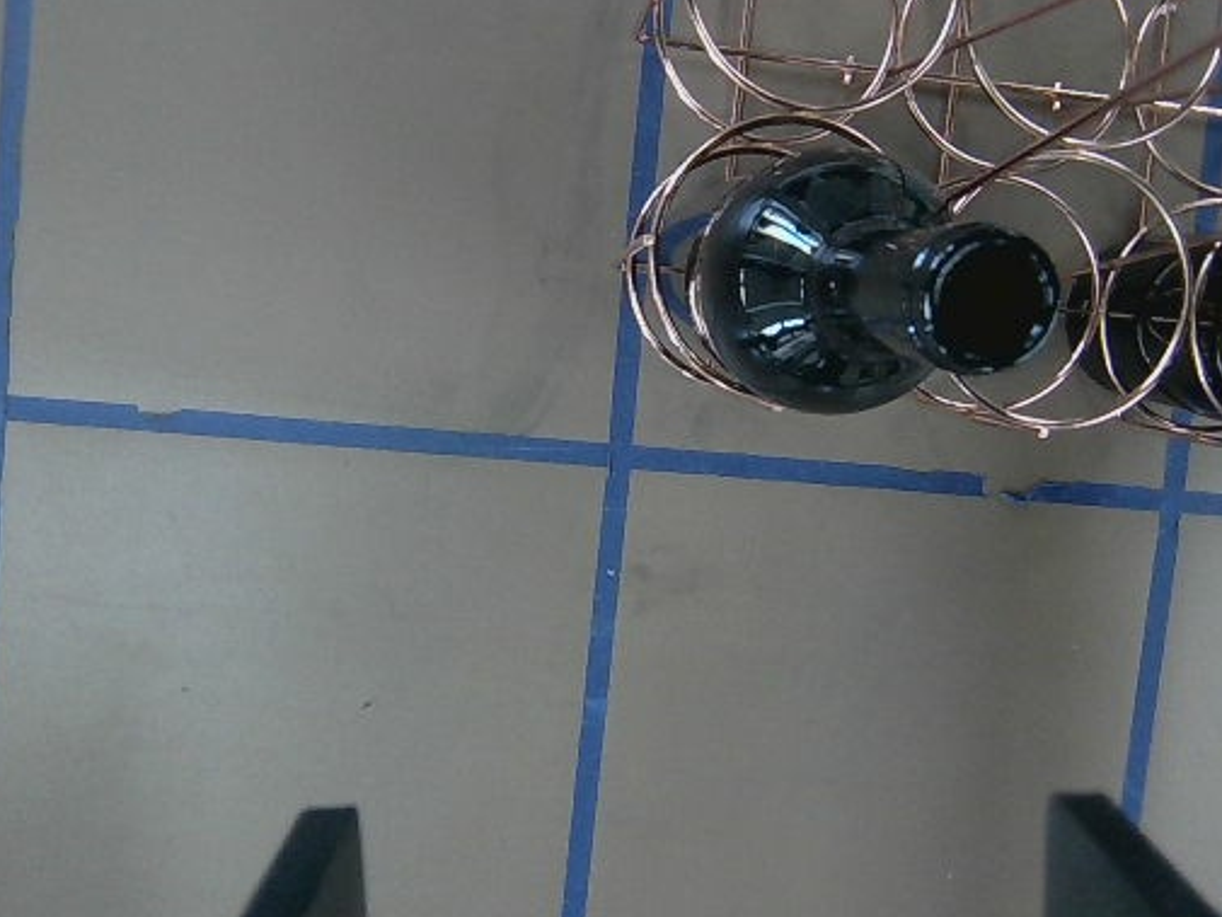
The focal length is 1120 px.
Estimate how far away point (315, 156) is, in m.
0.44
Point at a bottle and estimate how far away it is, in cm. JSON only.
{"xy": [836, 286], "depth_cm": 26.5}
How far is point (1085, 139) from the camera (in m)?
0.45
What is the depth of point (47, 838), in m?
0.45
